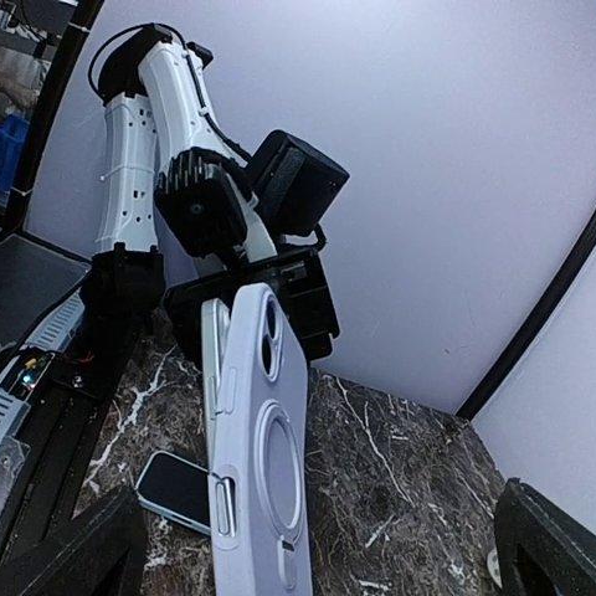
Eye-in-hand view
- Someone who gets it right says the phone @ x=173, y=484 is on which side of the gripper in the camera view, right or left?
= left
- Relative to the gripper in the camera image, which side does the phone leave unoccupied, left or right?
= right
